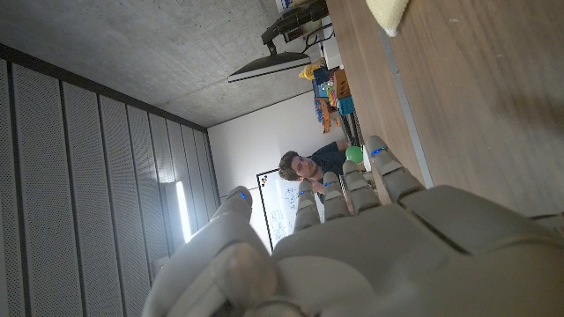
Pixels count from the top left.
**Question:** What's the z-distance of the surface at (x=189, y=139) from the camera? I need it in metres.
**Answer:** 2.24 metres.

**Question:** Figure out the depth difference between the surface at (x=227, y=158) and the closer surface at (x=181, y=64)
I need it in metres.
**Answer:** 1.13 metres.

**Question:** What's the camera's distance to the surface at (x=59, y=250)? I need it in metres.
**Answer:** 1.03 metres.

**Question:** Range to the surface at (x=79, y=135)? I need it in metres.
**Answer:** 1.24 metres.

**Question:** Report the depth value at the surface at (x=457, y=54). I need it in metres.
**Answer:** 0.14 metres.

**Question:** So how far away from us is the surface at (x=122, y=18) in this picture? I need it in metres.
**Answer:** 1.02 metres.

